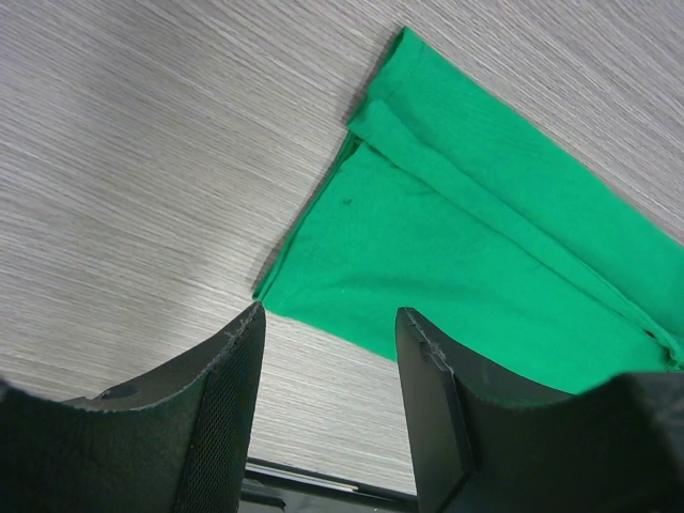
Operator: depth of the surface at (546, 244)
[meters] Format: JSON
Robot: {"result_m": 0.337}
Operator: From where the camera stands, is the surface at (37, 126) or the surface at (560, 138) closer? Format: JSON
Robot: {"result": "surface at (37, 126)"}
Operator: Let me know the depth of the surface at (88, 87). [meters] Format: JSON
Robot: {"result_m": 0.231}
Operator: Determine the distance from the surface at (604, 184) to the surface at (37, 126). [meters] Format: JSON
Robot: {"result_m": 0.397}
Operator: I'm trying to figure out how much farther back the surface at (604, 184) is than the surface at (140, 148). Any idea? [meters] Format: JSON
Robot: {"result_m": 0.091}
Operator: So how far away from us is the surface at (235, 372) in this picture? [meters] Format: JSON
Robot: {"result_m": 0.101}
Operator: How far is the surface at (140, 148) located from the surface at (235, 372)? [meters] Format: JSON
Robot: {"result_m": 0.197}
